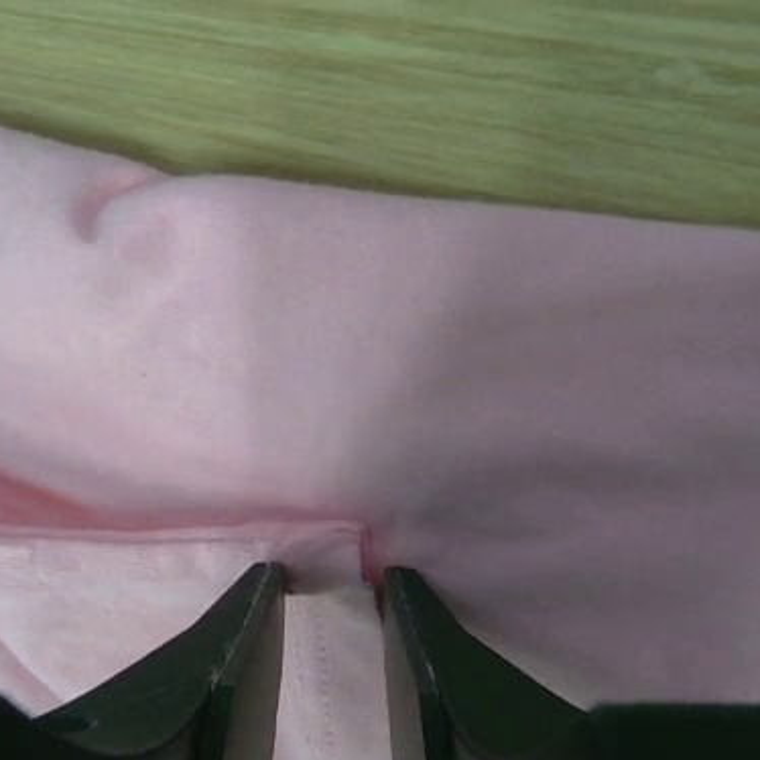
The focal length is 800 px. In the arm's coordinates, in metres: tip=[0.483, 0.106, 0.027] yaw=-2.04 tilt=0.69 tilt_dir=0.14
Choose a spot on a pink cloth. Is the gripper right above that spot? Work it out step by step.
Pink cloth: pixel (23, 385)
Going straight down, the gripper lands at: (348, 567)
Gap right in the picture ≈ -0.078 m
Gap up in the picture ≈ 0.030 m
Picture right, in the arm's axes = (cos(yaw), sin(yaw)) = (cos(-2.04), sin(-2.04)) = (-0.452, -0.892)
Picture up, in the arm's axes = (-sin(yaw), cos(yaw)) = (0.892, -0.452)
Move = gap right * picture right + gap up * picture up = -0.078 * (-0.452, -0.892) + 0.030 * (0.892, -0.452) = (0.062, 0.056) m
Goal = tip + move = (0.483, 0.106) + (0.062, 0.056) = (0.545, 0.162) m
Length of the move = sqrt(0.062^2 + 0.056^2) = 0.084 m
Lined up (within 0.02 m)? 0.084 >= 0.02, so no
